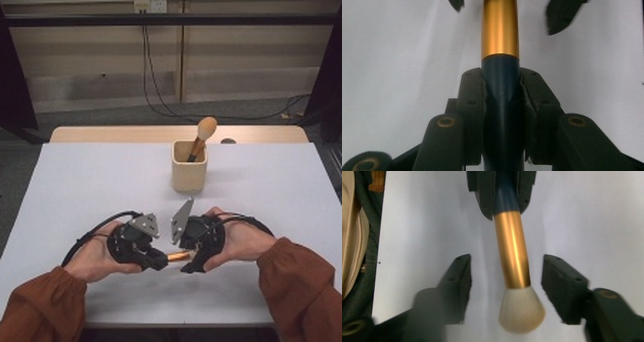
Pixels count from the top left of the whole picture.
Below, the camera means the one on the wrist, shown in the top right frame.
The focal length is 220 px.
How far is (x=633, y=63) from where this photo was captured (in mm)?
170

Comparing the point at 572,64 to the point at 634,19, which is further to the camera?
the point at 634,19

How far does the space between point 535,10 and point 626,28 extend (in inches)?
2.93

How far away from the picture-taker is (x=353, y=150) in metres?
0.12

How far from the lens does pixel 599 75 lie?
0.16 meters

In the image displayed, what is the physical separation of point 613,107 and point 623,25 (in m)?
0.07

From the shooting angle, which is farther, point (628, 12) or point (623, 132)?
point (628, 12)

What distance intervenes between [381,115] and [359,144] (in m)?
0.02

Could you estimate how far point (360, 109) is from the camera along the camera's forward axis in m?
0.12

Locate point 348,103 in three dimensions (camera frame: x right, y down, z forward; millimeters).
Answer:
(-83, 10, 122)

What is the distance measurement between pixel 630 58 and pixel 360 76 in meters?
0.19

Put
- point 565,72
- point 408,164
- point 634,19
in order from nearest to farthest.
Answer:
point 408,164
point 565,72
point 634,19

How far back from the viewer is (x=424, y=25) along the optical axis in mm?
145

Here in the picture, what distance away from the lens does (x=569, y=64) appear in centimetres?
15.9

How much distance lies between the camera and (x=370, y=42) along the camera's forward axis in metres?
0.13

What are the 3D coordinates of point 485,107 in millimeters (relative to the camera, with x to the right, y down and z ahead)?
(-3, 8, 80)

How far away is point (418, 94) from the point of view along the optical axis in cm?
13.2
